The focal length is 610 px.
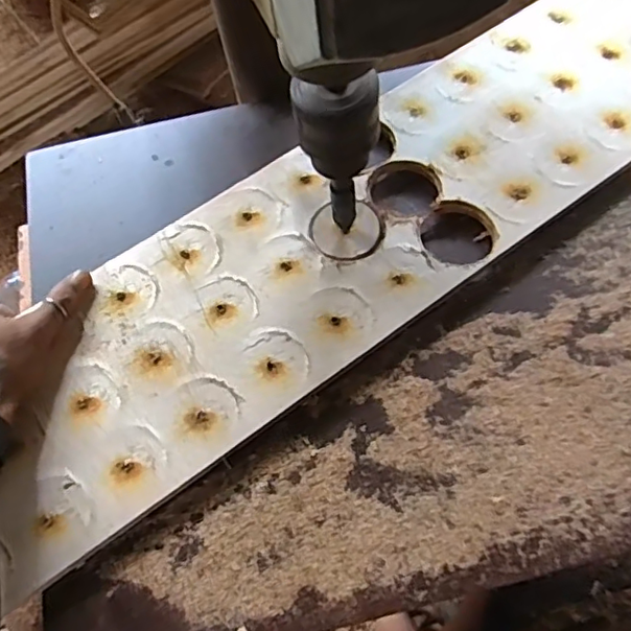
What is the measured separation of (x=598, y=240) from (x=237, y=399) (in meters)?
0.305

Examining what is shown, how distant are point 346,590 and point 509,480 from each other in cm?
12.7

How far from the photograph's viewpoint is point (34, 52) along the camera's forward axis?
93.0 cm

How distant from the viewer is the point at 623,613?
491 millimetres

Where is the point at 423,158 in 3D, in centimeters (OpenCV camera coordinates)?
(8.9, -13.0, 50.4)

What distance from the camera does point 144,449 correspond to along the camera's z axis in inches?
16.12

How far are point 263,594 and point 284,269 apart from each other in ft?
0.735

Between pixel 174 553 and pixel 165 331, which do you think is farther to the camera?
pixel 165 331

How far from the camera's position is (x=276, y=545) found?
0.394 m

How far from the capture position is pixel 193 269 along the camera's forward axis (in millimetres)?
469

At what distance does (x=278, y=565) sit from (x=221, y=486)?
62mm

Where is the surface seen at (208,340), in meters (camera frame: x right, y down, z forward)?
(-0.078, 0.017, 0.442)

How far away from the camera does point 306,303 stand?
450 mm

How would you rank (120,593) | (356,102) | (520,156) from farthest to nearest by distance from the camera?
(520,156)
(120,593)
(356,102)

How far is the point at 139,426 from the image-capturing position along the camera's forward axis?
1.367ft

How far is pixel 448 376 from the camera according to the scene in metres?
0.438

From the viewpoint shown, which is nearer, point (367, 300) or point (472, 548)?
point (472, 548)

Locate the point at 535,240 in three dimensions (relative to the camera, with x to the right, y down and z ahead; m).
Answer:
(0.172, -0.059, 0.484)

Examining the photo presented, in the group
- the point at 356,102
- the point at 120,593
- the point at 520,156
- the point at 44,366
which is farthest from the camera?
the point at 520,156

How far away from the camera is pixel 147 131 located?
556 mm

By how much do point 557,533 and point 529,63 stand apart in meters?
0.396

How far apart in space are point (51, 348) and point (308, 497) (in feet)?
0.687

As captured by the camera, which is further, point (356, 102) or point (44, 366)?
point (44, 366)
